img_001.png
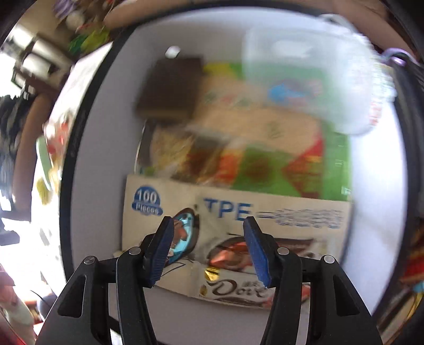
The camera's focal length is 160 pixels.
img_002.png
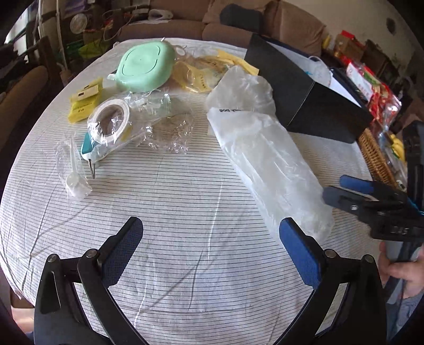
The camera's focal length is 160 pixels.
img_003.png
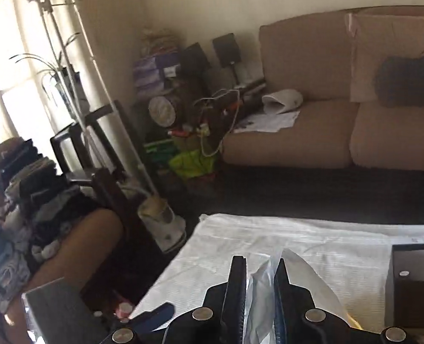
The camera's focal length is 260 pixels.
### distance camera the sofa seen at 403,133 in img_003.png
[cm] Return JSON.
{"estimate_cm": 79.7}

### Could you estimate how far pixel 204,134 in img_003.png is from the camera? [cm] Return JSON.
{"estimate_cm": 141.0}

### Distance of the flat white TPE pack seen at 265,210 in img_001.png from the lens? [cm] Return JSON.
{"estimate_cm": 14.7}

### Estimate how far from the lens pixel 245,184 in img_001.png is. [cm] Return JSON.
{"estimate_cm": 18.1}

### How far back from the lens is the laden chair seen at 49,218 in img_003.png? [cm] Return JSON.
{"estimate_cm": 91.5}

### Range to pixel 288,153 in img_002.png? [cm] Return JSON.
{"estimate_cm": 19.7}

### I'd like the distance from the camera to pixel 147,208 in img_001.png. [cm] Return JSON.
{"estimate_cm": 18.0}

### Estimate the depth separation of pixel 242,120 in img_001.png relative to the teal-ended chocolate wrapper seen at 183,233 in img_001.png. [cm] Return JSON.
{"estimate_cm": 3.0}

